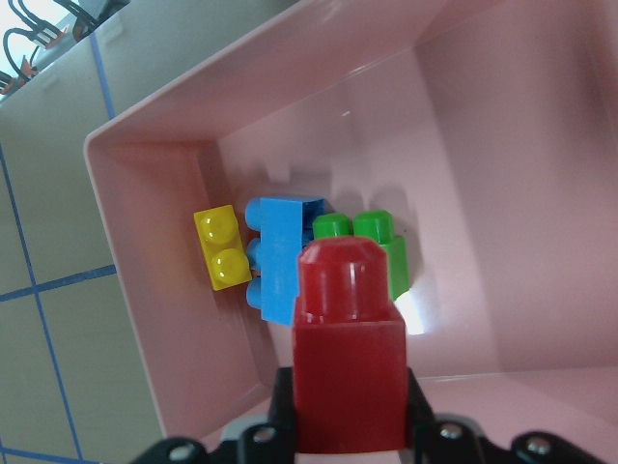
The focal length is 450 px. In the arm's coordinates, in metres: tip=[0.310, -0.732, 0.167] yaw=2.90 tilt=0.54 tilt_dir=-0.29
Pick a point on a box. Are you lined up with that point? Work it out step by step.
Box: pixel (460, 116)
Going straight down, the gripper lands at: (457, 296)
Offset right in the picture ≈ 0.002 m
Offset up in the picture ≈ 0.117 m
Picture right, in the arm's axes = (cos(yaw), sin(yaw)) = (cos(2.90), sin(2.90)) = (-0.971, 0.239)
Picture up, in the arm's axes = (-sin(yaw), cos(yaw)) = (-0.239, -0.971)
Move = offset right · picture right + offset up · picture up = 0.002 · (-0.971, 0.239) + 0.117 · (-0.239, -0.971) = (-0.030, -0.113) m
Target = tip + move = (0.310, -0.732) + (-0.030, -0.113) = (0.280, -0.845) m
Length of the move = √((-0.030)² + (-0.113)²) = 0.117 m
Lined up (within 0.02 m)? 0.117 ≥ 0.02, so no
